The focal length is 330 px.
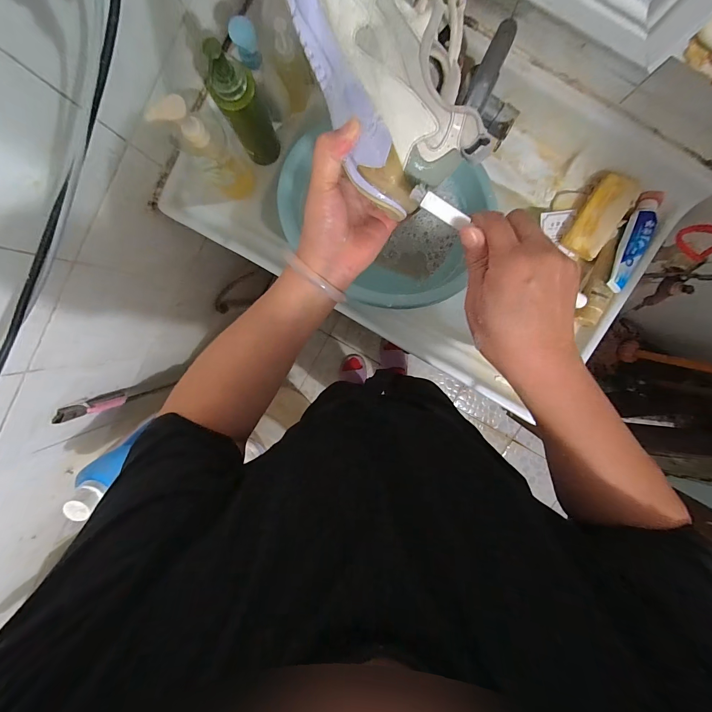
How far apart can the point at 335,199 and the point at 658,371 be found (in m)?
1.632

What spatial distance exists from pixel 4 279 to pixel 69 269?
8.2 cm

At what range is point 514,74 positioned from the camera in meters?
0.510

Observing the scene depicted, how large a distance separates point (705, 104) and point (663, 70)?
0.252ft

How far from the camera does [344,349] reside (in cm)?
139.7

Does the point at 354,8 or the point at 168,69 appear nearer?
the point at 354,8

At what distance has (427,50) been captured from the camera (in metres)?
0.223

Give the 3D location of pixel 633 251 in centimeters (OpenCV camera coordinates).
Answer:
(46.2, -17.5, 55.2)

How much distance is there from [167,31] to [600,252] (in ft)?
2.459

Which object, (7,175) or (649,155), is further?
(649,155)

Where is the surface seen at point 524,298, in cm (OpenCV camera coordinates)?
(11.3, -3.9, 22.2)

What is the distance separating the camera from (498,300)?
0.228 m

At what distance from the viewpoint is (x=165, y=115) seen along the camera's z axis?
0.398 m

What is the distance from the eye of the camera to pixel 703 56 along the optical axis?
0.290 metres

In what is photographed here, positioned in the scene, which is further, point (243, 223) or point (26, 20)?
point (243, 223)

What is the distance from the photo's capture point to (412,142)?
0.241m

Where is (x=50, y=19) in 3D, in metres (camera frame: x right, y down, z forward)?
(-0.320, -0.353, 0.348)

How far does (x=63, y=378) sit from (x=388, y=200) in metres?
0.708

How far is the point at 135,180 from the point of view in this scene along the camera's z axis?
0.545 meters

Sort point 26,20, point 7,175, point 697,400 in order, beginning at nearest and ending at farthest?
point 26,20 → point 7,175 → point 697,400

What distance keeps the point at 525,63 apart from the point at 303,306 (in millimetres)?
527

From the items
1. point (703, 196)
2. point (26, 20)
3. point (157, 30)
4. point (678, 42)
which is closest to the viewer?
point (678, 42)

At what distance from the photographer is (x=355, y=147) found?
0.248 metres
